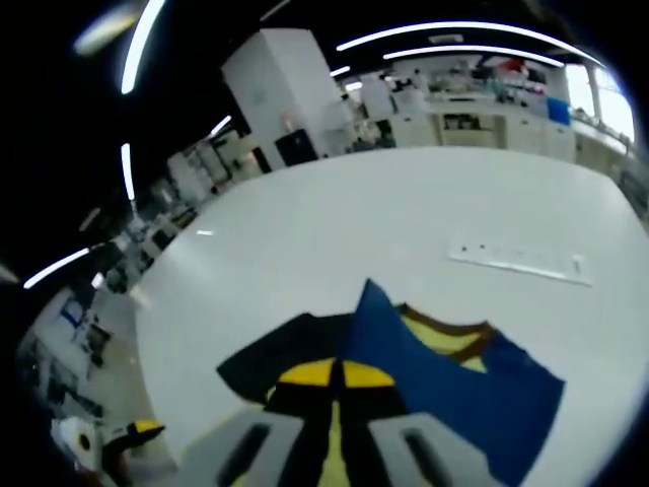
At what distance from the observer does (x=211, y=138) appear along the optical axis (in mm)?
4465

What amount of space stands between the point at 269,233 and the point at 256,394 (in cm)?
46.6

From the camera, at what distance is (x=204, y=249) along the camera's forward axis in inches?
30.02

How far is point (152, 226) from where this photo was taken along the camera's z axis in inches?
142.65

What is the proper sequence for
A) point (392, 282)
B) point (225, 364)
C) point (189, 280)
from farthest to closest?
point (189, 280) > point (392, 282) > point (225, 364)

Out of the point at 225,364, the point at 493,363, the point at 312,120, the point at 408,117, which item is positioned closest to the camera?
the point at 493,363

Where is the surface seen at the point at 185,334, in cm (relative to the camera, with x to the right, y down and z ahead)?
(-36.9, 17.4, 41.8)

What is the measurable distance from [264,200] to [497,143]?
431.1 cm

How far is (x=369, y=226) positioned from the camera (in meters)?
0.45

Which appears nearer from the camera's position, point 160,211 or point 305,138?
point 305,138

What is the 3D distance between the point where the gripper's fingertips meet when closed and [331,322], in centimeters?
18.3

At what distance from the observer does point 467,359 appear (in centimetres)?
19.2

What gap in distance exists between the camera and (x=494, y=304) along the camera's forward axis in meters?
0.23

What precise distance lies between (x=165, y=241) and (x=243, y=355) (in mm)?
5245

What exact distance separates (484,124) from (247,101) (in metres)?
4.27

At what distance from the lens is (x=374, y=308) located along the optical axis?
0.14 meters

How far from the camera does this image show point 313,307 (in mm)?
347

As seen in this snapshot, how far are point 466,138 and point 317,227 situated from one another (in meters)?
4.26

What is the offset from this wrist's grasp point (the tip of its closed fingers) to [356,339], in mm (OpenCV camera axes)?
(4, -7, 3)

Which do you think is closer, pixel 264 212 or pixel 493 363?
pixel 493 363

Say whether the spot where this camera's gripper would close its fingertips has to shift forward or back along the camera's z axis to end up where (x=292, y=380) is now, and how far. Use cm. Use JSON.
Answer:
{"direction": "back", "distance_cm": 4.2}

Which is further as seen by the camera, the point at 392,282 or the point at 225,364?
the point at 392,282

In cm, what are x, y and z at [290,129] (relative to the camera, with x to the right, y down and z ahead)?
(-51.0, -161.9, 214.4)

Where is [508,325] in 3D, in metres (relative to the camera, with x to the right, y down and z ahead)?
(0.226, 0.078, 0.198)

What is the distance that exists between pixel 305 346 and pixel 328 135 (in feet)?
8.94

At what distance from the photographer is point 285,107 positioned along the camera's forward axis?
201.0cm

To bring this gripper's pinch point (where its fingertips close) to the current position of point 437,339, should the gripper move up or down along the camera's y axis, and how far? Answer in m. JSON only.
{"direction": "down", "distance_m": 0.036}
